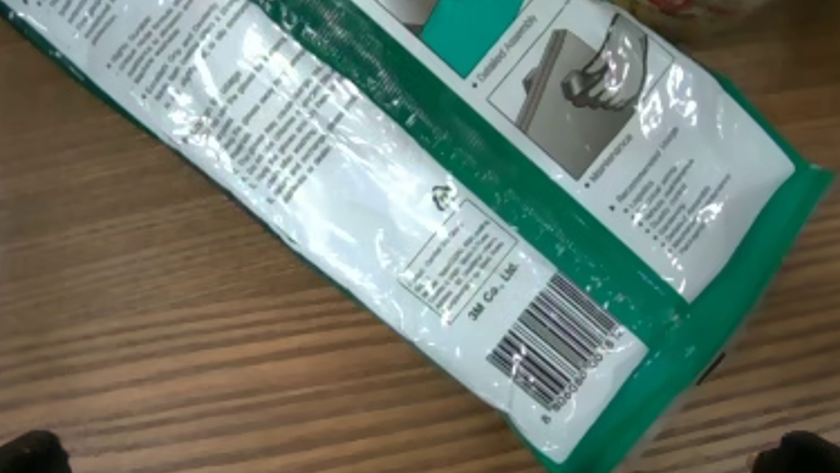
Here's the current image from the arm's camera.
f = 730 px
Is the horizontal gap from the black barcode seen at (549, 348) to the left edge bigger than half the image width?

yes

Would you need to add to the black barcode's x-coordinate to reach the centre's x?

no

